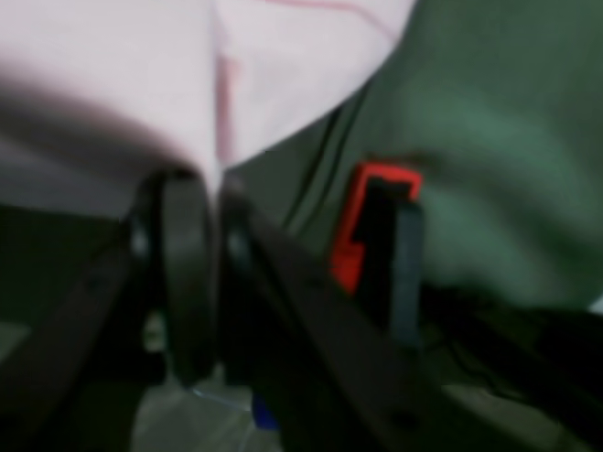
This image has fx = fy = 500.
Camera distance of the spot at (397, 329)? 201 mm
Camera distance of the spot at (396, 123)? 211 mm
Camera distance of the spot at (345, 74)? 170 mm
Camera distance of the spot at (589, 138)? 246 mm
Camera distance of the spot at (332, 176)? 209 mm
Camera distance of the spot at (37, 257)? 178 mm
